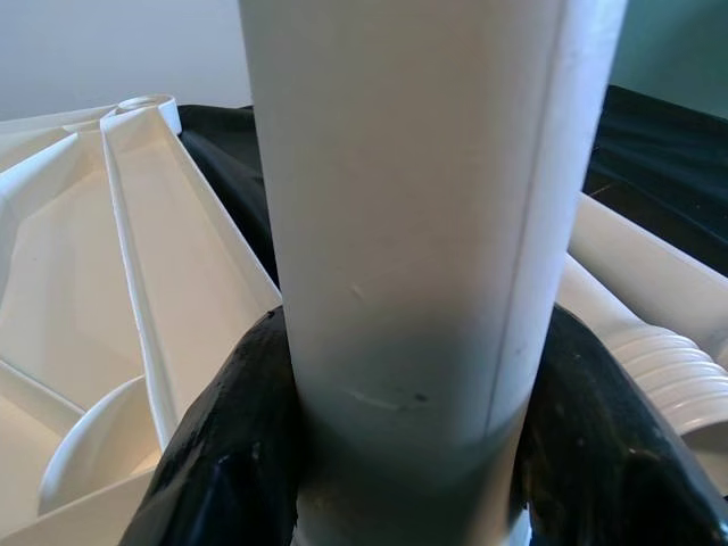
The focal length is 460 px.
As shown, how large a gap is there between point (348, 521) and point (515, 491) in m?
0.027

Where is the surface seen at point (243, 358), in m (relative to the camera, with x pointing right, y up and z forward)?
(-0.018, -0.014, 0.069)

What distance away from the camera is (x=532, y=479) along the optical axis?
6.7 cm

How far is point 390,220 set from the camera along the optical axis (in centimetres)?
5.1

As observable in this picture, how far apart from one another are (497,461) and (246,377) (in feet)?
0.124

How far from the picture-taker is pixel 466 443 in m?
0.060

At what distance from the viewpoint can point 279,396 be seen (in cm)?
6.4

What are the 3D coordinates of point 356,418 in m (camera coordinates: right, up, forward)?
(-0.001, -0.020, 0.060)

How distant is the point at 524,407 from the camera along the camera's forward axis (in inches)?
2.57

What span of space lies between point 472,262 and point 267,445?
35 millimetres

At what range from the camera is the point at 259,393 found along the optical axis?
6.3cm

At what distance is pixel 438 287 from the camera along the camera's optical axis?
0.052 meters

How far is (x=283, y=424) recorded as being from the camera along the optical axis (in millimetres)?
63

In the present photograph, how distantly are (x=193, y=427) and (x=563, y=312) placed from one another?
0.059m

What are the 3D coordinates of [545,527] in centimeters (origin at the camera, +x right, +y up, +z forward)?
(2.6, -3.8, 6.6)

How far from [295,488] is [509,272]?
1.84 inches

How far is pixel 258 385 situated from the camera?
0.211 feet
